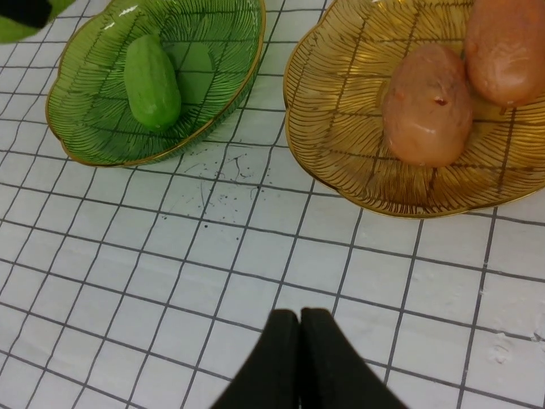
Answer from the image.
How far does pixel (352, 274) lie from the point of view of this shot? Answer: The camera is 387 millimeters from pixel (352, 274).
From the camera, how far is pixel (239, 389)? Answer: Pixel (239, 389) sits about 81 millimeters away.
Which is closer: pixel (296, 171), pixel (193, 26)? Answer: Pixel (296, 171) is closest.
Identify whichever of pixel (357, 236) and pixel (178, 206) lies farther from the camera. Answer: The farther one is pixel (178, 206).
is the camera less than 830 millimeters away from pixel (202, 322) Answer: yep
